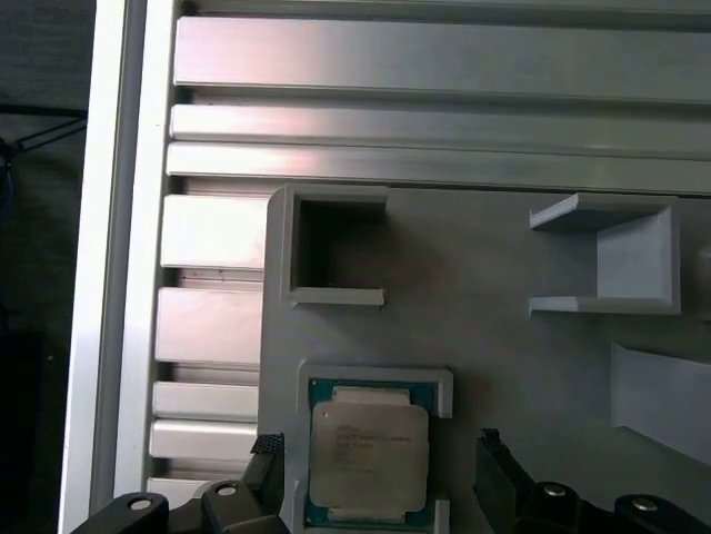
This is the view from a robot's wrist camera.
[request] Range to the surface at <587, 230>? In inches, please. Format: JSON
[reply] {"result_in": 7}
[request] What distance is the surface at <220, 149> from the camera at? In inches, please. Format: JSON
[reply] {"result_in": 7}
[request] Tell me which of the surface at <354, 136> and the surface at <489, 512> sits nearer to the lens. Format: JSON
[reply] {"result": "surface at <489, 512>"}
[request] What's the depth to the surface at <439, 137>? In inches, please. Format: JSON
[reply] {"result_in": 7}
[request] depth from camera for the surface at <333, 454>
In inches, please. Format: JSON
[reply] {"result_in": 6}
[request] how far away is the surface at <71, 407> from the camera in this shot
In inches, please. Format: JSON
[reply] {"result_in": 7}
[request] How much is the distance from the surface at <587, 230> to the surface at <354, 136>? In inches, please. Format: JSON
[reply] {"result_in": 4}
